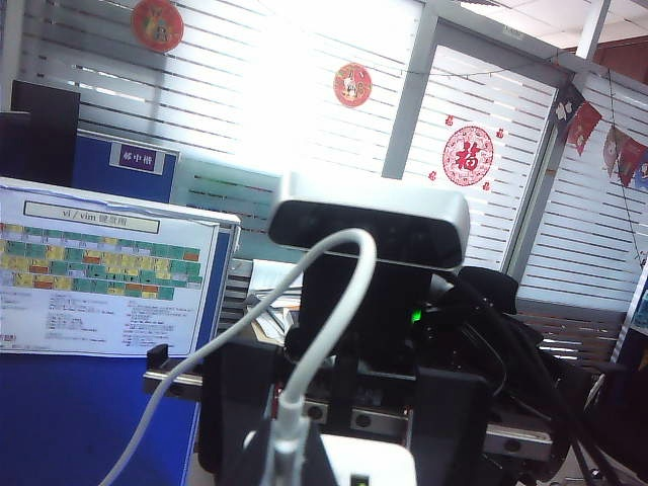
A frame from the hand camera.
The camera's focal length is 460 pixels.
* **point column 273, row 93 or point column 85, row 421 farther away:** point column 273, row 93
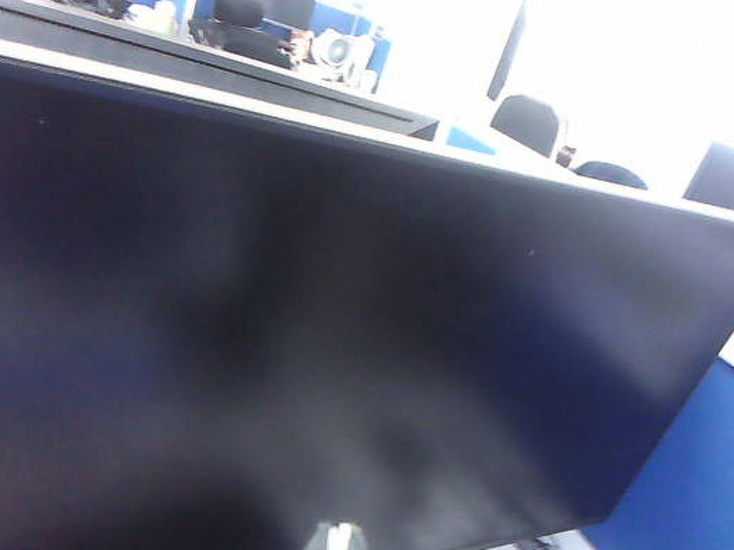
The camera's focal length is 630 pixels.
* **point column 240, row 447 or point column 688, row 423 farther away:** point column 688, row 423
